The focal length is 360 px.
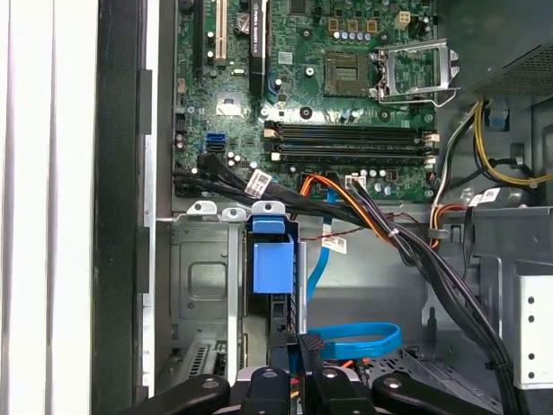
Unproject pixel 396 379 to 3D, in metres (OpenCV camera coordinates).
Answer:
(0.037, 0.053, 0.109)

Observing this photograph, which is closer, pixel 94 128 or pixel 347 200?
pixel 94 128

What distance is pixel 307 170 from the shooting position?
1.025 feet

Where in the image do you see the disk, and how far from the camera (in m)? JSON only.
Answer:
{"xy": [270, 262], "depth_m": 0.185}

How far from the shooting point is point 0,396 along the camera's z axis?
0.319 meters

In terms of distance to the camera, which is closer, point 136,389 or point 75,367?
point 136,389

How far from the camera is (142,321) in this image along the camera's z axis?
16.9 centimetres

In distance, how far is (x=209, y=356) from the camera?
0.292m

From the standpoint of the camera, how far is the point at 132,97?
0.546 ft

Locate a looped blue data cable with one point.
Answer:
(352, 339)

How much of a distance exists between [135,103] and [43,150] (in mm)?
229

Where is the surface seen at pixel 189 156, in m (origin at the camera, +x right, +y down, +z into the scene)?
(-0.079, -0.046, 0.322)

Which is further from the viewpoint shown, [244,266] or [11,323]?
[11,323]

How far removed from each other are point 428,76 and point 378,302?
22.5cm

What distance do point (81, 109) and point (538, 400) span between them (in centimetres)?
42.4

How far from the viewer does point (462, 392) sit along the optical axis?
0.267 m

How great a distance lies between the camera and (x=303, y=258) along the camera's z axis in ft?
0.650

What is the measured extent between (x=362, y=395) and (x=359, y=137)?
0.260 m

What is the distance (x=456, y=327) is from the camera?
11.53 inches
